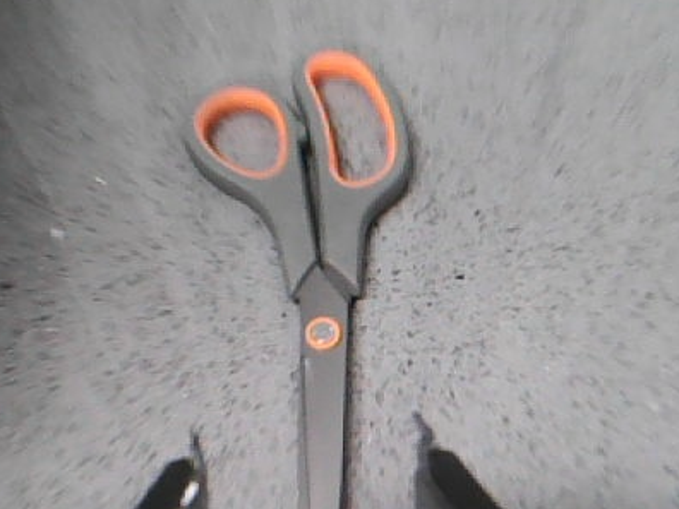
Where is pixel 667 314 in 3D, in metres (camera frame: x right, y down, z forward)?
(0.102, 0.019, 0.266)

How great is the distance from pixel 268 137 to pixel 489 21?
0.105 m

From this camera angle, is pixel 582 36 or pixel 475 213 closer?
pixel 475 213

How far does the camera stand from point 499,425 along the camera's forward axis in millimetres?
245

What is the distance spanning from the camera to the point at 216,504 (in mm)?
233

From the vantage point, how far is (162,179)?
0.977 ft

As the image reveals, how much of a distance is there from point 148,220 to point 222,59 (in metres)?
0.080

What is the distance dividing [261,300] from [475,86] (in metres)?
0.121

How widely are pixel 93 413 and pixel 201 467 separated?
3.8cm

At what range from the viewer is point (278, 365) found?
0.841ft

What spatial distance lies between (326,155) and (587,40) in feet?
0.393

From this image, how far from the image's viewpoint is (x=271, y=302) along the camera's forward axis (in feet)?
0.883

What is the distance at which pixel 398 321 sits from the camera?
0.265 m

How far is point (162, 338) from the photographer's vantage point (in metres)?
0.262

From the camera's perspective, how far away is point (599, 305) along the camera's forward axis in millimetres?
267

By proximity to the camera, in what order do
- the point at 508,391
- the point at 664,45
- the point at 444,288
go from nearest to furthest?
the point at 508,391 → the point at 444,288 → the point at 664,45

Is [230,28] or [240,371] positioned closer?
[240,371]

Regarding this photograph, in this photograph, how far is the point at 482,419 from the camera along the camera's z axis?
0.808 ft

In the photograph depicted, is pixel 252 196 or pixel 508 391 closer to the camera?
pixel 508 391

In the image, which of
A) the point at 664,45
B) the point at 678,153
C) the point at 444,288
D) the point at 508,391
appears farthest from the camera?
the point at 664,45

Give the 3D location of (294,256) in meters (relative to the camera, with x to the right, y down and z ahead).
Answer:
(-0.015, 0.001, 0.268)

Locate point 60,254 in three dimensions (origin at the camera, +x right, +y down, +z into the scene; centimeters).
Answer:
(-9.4, 0.0, 28.0)

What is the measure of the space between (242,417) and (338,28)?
16.9 cm
